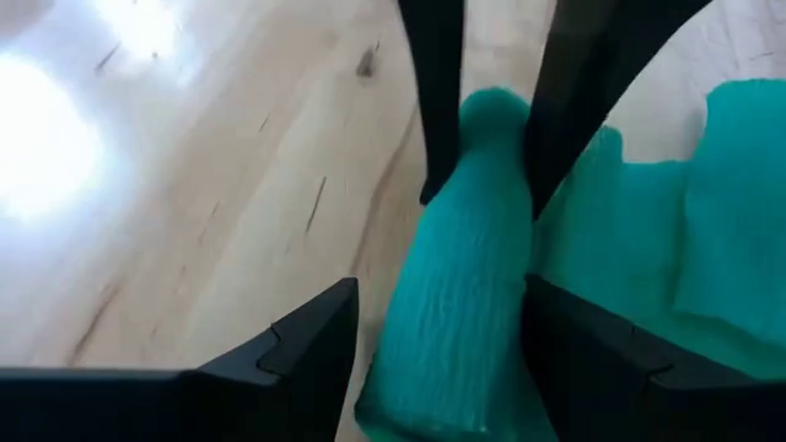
Prompt: Give the lateral move that would center the gripper on the roll @ (461, 332).
Response: Right 0.5 centimetres

